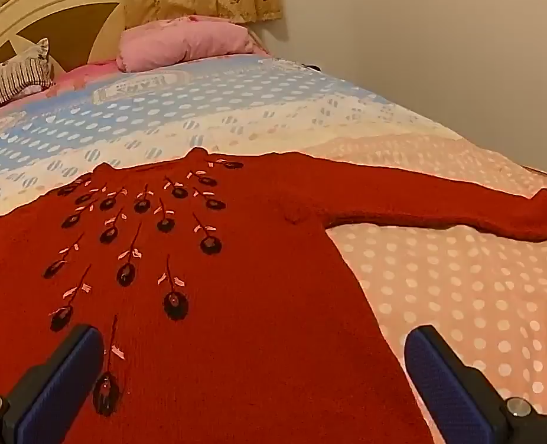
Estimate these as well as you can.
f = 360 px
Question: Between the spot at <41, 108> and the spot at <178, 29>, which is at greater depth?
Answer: In this photo, of the spot at <41, 108> and the spot at <178, 29>, the more distant one is the spot at <178, 29>.

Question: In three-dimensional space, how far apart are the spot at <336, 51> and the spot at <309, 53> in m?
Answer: Measured point to point, the spot at <336, 51> and the spot at <309, 53> are 0.18 m apart.

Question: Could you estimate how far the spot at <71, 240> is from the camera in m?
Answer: Along the camera's viewing axis, the spot at <71, 240> is 0.38 m out.

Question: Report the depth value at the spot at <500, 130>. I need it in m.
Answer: Looking through the camera, the spot at <500, 130> is about 1.31 m away.

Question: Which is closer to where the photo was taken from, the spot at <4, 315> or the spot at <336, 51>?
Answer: The nearer to the camera, of the spot at <4, 315> and the spot at <336, 51>, is the spot at <4, 315>.

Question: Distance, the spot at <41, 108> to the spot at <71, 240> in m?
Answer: distance from the spot at <41, 108> to the spot at <71, 240> is roughly 0.98 m

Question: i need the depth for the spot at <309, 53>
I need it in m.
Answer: From the viewpoint of this photo, the spot at <309, 53> is 2.10 m away.

